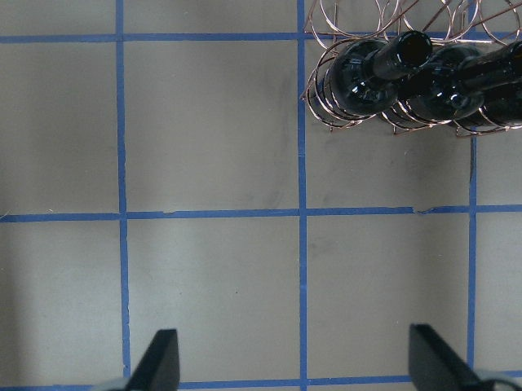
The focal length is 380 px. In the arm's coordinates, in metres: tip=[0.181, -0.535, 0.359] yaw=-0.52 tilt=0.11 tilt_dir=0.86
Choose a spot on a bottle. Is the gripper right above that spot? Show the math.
Bottle: pixel (357, 87)
Going straight down, the gripper lands at: (267, 242)
Gap right in the image ≈ 0.079 m
Gap up in the image ≈ 0.158 m
Image right, in the arm's axes = (cos(yaw), sin(yaw)) = (cos(-0.52), sin(-0.52)) = (0.868, -0.497)
Image up, in the arm's axes = (-sin(yaw), cos(yaw)) = (0.497, 0.868)
Move = gap right × image right + gap up × image up = 0.079 × (0.868, -0.497) + 0.158 × (0.497, 0.868) = (0.147, 0.098) m
New position = tip + move = (0.181, -0.535) + (0.147, 0.098) = (0.328, -0.437) m
Distance to move = √(0.147² + 0.098²) = 0.177 m
Lined up (within 0.02 m)? 0.177 ≥ 0.02, so no
